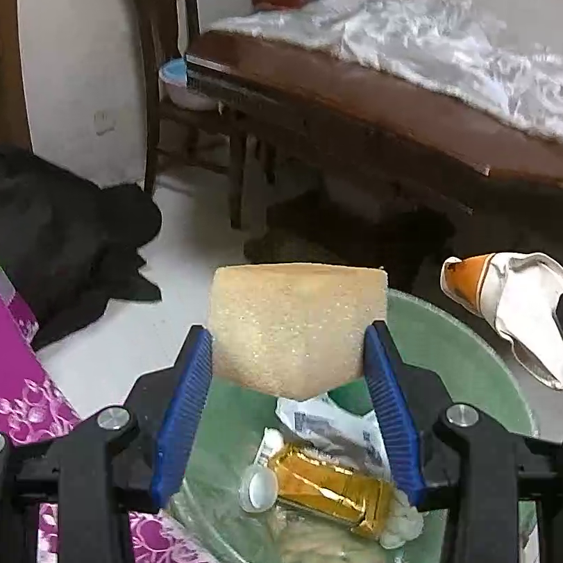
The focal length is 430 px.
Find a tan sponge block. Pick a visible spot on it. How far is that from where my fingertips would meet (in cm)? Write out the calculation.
Where the fingertips would meet: pixel (289, 345), depth ≈ 13.1 cm
Tan sponge block: pixel (296, 321), depth ≈ 10.6 cm
Ahead = object depth − fingertip depth = 10.6 − 13.1 = -2.5 cm
Right of the fingertips ≈ 0.2 cm
Down from the fingertips ≈ -1.3 cm
Straight-line distance = √(ahead² + right² + down²) = √((-2.5)² + 0.2² + (-1.3)²) = 2.8 cm
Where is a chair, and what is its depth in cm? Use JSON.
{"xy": [156, 25], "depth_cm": 137.1}
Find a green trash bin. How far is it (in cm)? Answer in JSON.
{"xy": [459, 366], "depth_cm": 30.5}
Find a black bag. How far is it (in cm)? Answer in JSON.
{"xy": [57, 220], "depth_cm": 116.6}
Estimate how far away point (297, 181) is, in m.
1.859
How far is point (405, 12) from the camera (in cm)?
117.1
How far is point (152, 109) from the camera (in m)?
1.436
